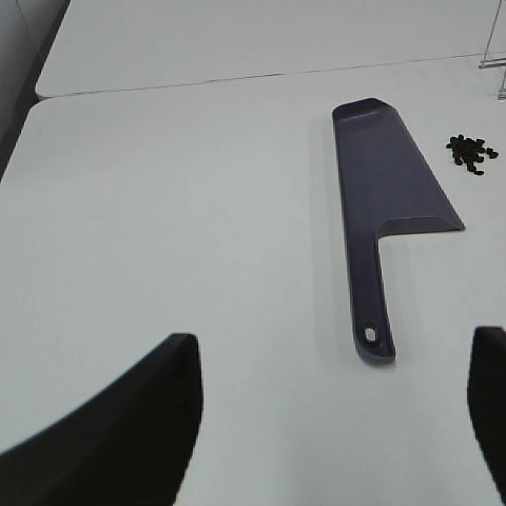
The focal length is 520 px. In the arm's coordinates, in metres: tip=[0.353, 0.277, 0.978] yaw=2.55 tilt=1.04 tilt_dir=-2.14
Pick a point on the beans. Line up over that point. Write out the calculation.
Beans: at (470, 153)
Where the gripper would land: below the image
Offset right in the image ≈ 0.140 m
Offset up in the image ≈ 0.340 m
Image right, in the arm's axes = (cos(yaw), sin(yaw)) = (cos(2.55), sin(2.55)) = (-0.830, 0.558)
Image up, in the arm's axes = (-sin(yaw), cos(yaw)) = (-0.558, -0.830)
Move = offset right × image right + offset up × image up = 0.140 × (-0.830, 0.558) + 0.340 × (-0.558, -0.830) = (-0.306, -0.204) m
New position = tip + move = (0.353, 0.277) + (-0.306, -0.204) = (0.047, 0.073) m
Distance to move = √((-0.306)² + (-0.204)²) = 0.368 m
Lined up before the move (within 0.02 m)? 0.368 ≥ 0.02, so no
